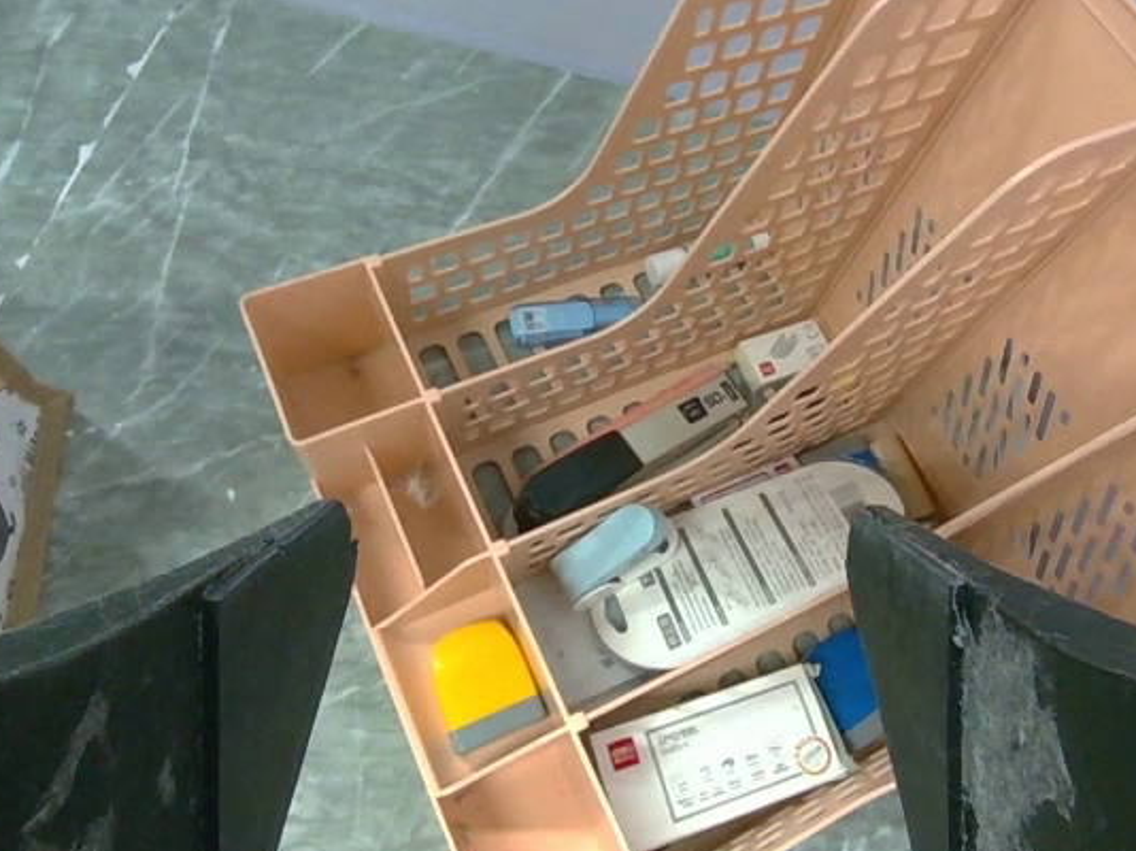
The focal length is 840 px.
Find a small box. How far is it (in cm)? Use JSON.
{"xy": [696, 764], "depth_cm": 38.6}
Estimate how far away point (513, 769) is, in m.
0.41
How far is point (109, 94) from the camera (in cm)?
53.6
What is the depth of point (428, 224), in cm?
53.3
